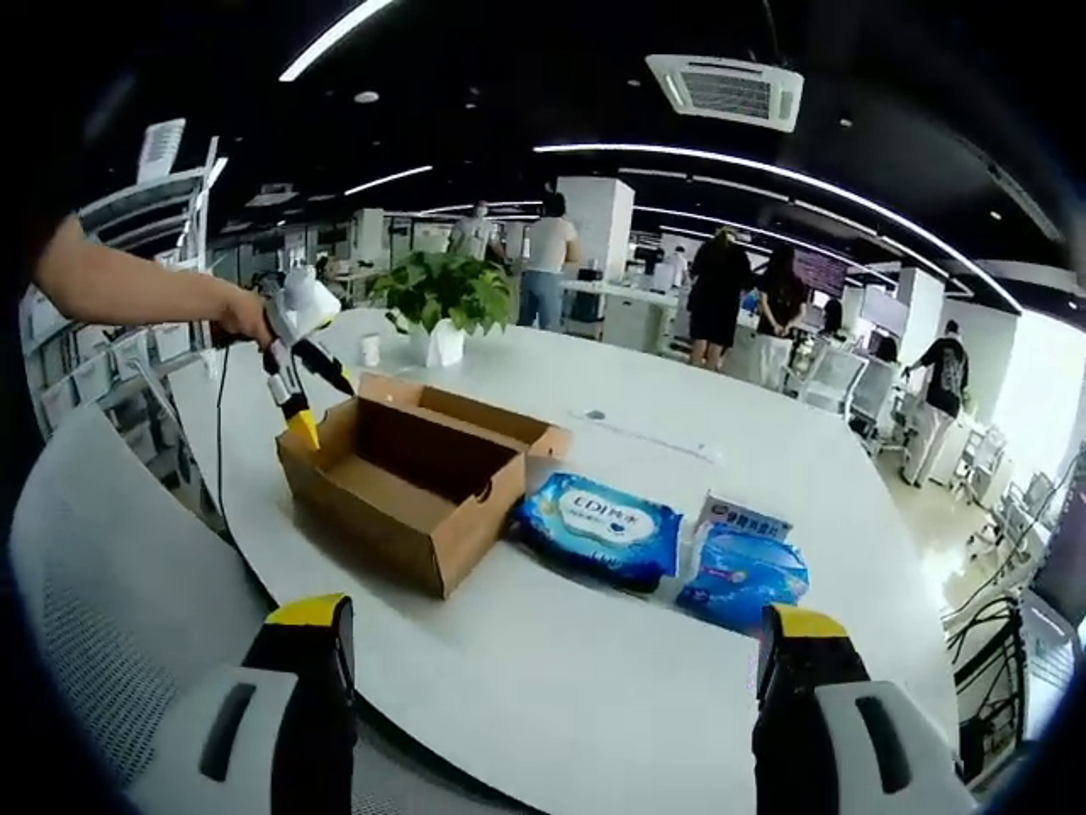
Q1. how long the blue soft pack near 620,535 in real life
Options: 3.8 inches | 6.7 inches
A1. 6.7 inches

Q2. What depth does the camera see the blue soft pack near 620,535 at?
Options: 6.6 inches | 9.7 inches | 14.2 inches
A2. 14.2 inches

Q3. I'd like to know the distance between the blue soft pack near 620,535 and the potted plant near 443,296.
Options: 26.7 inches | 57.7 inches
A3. 26.7 inches

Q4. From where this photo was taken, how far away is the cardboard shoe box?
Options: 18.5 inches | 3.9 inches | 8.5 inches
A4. 18.5 inches

